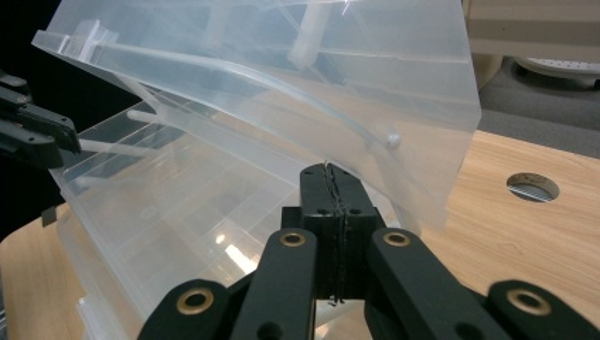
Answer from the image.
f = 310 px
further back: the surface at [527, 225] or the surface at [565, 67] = The surface at [565, 67]
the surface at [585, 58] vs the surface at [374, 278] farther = The surface at [585, 58]
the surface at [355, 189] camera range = 9.7 centimetres
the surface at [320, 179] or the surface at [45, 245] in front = The surface at [320, 179]
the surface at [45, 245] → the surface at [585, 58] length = 151.3 centimetres
